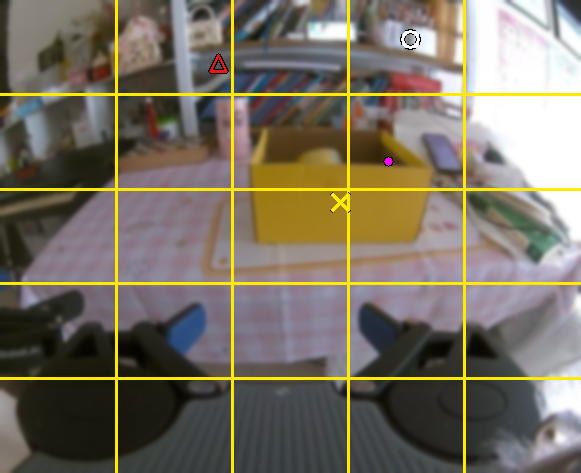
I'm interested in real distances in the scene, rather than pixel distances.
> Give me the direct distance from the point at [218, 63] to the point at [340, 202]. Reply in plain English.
About 88.0 cm.
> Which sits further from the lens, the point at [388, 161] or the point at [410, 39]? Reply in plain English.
The point at [410, 39] lies farther out.
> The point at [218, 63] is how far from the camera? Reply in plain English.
I'd estimate 86.8 cm.
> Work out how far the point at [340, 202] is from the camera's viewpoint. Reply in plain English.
The depth is 34.2 cm.
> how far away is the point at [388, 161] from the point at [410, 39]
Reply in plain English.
About 54.0 cm.
